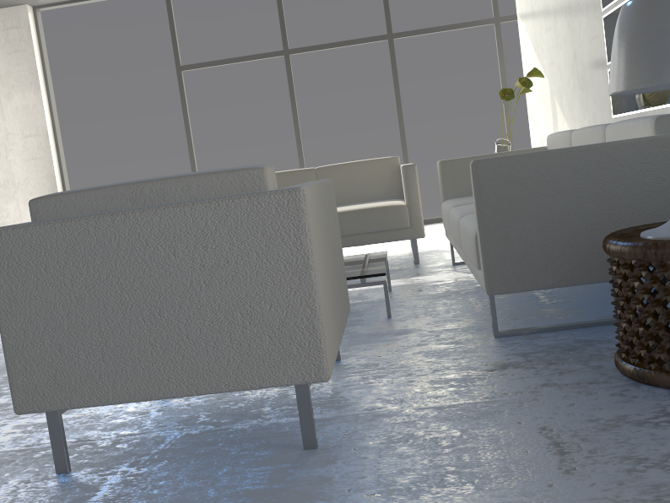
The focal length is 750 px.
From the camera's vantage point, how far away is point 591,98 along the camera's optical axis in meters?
3.92

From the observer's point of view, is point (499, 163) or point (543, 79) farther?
point (543, 79)

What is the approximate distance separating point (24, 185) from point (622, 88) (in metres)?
6.35

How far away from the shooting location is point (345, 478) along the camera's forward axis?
1525 mm

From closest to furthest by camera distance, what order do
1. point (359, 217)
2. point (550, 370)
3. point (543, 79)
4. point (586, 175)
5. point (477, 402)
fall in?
point (477, 402), point (550, 370), point (586, 175), point (359, 217), point (543, 79)

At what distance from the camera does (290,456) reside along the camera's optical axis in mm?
1687

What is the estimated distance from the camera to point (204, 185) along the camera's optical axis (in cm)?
171

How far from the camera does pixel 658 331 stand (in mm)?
1793

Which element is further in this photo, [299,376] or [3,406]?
[3,406]

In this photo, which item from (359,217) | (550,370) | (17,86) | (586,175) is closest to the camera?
(550,370)

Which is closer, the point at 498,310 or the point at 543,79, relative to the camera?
the point at 498,310

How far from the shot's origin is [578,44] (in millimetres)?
4047

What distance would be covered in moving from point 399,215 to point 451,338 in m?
1.92

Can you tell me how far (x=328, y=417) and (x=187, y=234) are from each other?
0.61 metres

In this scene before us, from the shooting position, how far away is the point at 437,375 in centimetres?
215

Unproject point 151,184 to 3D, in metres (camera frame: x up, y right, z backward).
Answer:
(0.15, -0.42, -1.72)

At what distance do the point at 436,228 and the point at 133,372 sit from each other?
4.98 m

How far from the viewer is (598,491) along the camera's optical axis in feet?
4.36

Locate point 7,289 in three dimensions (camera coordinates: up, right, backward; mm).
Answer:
(-88, -748, -1704)

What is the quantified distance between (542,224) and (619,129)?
637 millimetres

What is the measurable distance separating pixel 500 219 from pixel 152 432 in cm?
123

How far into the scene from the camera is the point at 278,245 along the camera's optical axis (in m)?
1.64

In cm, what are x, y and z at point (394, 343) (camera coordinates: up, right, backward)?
(-32, 21, -260)
